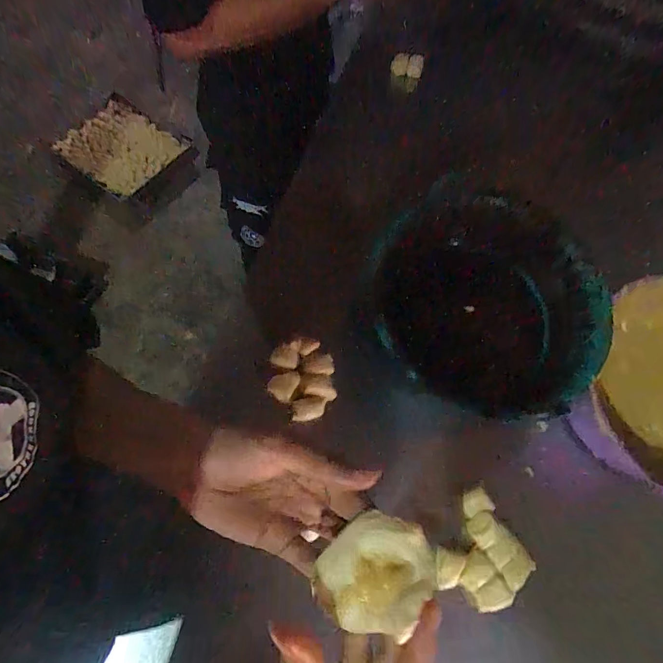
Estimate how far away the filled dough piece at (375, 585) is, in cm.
20.2
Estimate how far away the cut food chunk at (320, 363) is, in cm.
55.5
